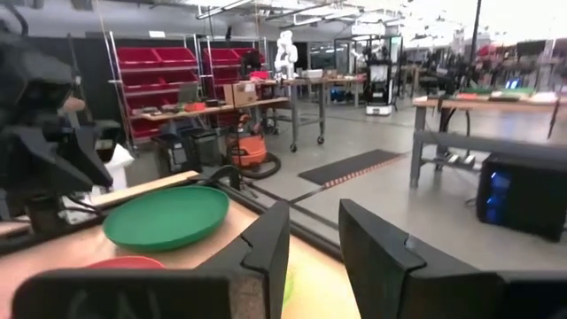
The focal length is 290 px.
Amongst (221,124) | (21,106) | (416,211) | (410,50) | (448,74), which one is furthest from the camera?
(410,50)

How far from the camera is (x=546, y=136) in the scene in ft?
6.840

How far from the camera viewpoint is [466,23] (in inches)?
189.93

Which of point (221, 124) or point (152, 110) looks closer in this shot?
point (152, 110)

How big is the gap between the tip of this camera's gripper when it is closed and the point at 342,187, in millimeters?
2778

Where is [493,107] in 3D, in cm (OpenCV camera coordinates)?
(155.3, -40.1, 210.6)

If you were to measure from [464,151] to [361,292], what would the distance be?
3024mm

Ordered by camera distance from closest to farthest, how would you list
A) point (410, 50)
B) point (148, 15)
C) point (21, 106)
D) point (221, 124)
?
point (21, 106), point (221, 124), point (148, 15), point (410, 50)

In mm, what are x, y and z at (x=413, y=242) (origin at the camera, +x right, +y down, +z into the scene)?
(32, 20, 71)

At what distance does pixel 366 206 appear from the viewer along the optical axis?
8.037 ft

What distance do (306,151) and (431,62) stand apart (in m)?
3.246

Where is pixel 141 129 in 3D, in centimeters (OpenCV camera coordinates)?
(-201.2, -44.8, 400.2)

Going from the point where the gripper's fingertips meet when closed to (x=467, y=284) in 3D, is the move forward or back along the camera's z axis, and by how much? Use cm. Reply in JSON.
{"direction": "back", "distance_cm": 6.8}

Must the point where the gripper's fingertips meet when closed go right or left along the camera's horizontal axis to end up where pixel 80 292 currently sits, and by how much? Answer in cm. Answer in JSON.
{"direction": "left", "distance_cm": 3.6}

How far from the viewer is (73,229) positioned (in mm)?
609

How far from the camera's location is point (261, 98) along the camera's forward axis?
371.5cm

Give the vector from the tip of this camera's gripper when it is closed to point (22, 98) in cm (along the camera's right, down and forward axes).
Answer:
(-25.8, -7.8, 15.9)

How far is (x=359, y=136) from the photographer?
15.148 feet

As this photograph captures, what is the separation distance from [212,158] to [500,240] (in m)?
2.672

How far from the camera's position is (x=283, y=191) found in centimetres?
280.6

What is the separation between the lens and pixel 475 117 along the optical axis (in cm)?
273.8

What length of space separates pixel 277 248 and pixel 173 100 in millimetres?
4298

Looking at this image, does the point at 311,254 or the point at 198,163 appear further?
the point at 198,163

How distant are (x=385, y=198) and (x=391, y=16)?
14.198 feet

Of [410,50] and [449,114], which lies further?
[410,50]

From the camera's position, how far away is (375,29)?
5576 millimetres

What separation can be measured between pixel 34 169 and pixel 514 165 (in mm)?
2343
